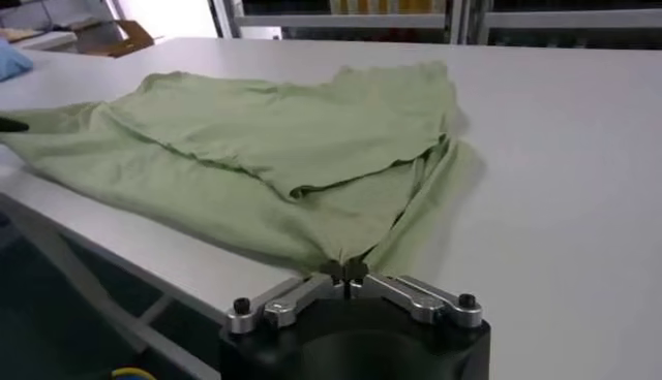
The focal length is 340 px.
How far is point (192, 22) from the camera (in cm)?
243.9
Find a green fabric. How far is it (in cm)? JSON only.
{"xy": [283, 167], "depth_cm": 32.0}
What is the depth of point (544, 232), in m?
0.26
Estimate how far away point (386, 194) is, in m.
0.28
